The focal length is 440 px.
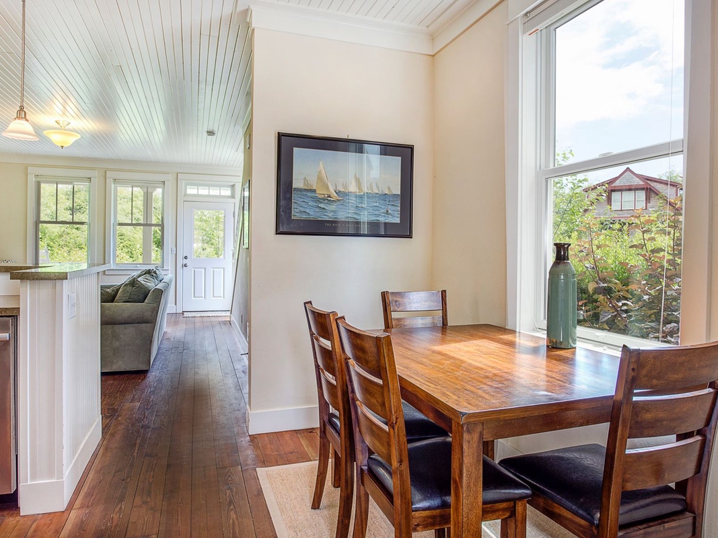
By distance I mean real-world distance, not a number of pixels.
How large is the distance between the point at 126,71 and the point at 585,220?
12.2ft

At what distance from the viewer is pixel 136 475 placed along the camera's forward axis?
219 centimetres

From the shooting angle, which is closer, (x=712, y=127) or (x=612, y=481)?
(x=612, y=481)

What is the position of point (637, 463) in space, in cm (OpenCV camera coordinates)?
(66, 46, 108)

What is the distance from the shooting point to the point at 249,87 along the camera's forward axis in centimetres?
401

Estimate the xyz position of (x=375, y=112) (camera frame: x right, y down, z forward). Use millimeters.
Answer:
(107, -1073, 3043)

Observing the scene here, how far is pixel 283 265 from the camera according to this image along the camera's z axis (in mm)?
2834

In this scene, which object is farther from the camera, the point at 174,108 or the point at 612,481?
the point at 174,108

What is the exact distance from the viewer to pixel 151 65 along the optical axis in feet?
11.8

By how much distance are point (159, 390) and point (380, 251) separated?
7.01 feet

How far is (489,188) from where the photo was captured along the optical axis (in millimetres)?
2539

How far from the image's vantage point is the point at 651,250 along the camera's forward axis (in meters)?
1.75

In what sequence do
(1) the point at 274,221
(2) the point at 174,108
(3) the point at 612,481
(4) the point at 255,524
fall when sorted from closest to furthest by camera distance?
(3) the point at 612,481, (4) the point at 255,524, (1) the point at 274,221, (2) the point at 174,108

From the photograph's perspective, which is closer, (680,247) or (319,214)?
(680,247)

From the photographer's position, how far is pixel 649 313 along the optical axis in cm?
179

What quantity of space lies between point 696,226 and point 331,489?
183cm

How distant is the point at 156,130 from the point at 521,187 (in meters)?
4.85

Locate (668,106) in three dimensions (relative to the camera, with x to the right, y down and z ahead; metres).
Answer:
(1.14, -0.60, 1.68)

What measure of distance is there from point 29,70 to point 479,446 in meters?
4.52

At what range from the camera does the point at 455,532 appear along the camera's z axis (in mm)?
1084

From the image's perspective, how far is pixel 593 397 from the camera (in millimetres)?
1158

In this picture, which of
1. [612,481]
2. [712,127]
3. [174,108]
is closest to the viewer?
[612,481]

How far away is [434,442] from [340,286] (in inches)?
63.4
